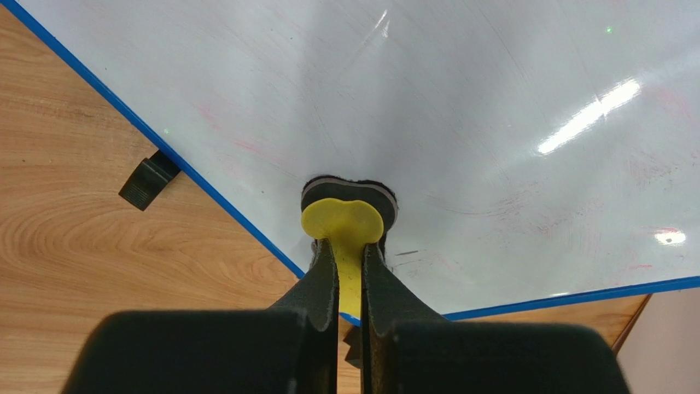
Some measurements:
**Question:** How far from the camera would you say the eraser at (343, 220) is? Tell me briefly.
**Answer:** Its depth is about 13.2cm.

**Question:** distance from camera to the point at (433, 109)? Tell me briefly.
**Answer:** Its depth is about 12.0cm.

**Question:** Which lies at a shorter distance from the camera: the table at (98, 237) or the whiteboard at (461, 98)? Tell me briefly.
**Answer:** The whiteboard is closer.

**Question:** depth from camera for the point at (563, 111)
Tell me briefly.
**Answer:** Approximately 11.0cm.

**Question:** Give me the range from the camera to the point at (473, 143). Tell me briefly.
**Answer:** The depth is 12.4cm.

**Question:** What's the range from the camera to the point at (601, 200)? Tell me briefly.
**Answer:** Depth: 12.1cm.

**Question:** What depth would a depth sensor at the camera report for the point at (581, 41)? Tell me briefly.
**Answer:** About 9.7cm from the camera.

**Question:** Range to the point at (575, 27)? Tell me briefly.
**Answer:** That's 9.5cm.

